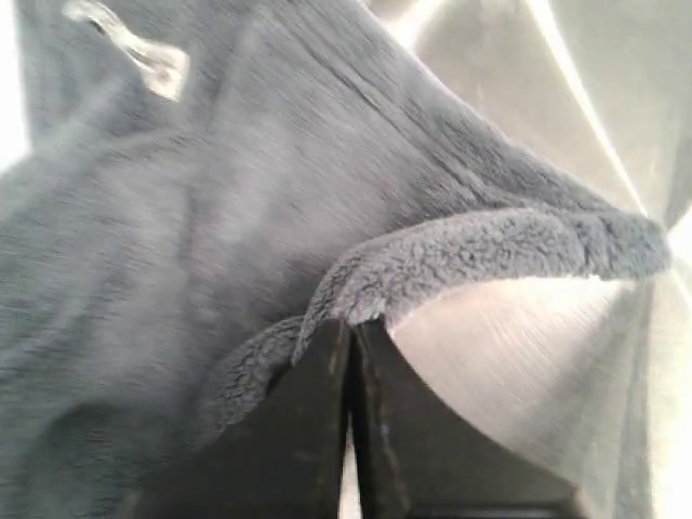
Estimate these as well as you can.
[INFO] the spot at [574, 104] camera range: 7 inches.
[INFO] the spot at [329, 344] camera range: 4 inches.
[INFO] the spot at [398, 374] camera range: 4 inches.
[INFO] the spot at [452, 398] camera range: 6 inches.
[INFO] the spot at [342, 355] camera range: 4 inches.
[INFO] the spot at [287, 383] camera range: 3 inches.
